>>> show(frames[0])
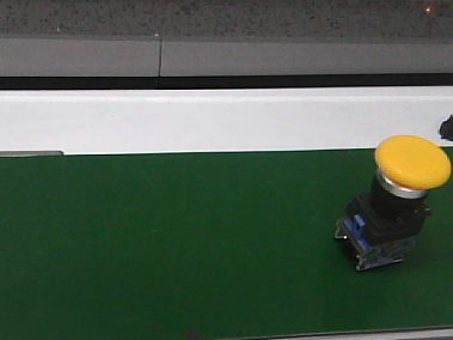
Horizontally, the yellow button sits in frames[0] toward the right.
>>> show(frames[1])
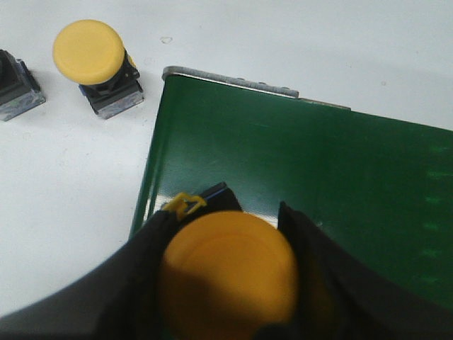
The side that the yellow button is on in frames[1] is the left.
